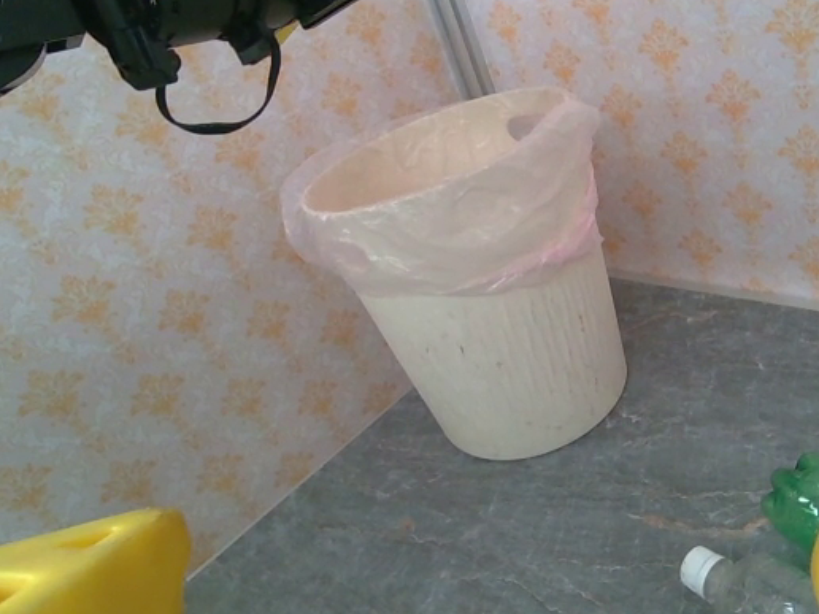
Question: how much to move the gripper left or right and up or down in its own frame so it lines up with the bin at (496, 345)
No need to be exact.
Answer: The alignment correction needed for the bin at (496, 345) in the gripper's frame is 1cm to the left and 19cm down.

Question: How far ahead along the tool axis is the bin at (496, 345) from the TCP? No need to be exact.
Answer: The approach-axis offset between the TCP and the bin at (496, 345) is 40cm.

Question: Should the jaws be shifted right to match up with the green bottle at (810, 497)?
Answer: Yes.

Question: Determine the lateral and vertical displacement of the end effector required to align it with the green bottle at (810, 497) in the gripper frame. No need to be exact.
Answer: To center the green bottle at (810, 497) on the tool axis, the gripper moves 21cm to the right and 23cm down.

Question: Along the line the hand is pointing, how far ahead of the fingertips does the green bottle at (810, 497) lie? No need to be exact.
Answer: The approach-axis offset between the TCP and the green bottle at (810, 497) is 25cm.

